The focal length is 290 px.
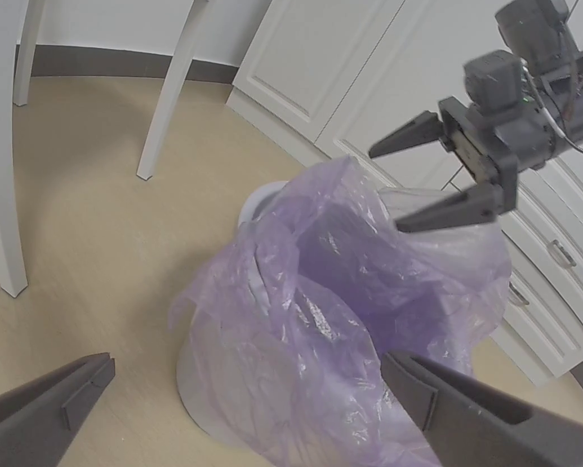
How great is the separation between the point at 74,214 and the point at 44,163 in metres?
0.141

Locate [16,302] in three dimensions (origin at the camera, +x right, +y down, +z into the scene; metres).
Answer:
(-0.321, 0.089, 0.249)

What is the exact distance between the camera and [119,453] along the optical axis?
22.6 cm

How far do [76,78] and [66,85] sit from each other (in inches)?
2.77

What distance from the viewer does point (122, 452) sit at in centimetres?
22.8

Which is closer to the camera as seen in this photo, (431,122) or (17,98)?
(431,122)

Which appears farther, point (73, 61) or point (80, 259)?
point (73, 61)

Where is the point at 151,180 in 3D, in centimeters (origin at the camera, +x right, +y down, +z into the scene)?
(-27.7, -10.4, 53.2)

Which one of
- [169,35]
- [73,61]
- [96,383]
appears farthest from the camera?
[169,35]

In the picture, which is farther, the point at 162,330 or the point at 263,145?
the point at 263,145

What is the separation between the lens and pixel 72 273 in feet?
1.052

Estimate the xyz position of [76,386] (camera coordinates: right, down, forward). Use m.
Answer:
(-0.058, 0.045, 0.063)

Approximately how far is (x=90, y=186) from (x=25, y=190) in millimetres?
116

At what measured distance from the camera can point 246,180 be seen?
0.730 metres

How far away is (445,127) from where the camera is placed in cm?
24.9

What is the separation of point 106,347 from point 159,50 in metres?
0.978

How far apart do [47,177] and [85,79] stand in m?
0.490

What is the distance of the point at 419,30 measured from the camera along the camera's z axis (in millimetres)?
683

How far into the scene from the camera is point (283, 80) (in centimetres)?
90.8

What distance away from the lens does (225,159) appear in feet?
2.455

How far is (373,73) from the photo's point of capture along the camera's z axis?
2.569 ft

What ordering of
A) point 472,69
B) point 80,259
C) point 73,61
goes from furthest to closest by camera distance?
point 73,61 → point 80,259 → point 472,69

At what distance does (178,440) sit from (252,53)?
108.3 cm
